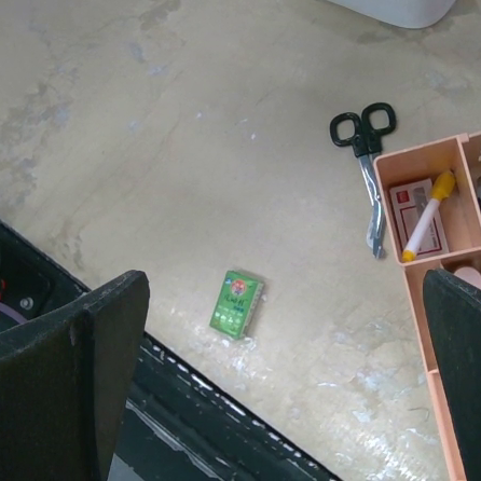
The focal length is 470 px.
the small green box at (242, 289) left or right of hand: left
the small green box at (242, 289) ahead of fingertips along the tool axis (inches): 6.0
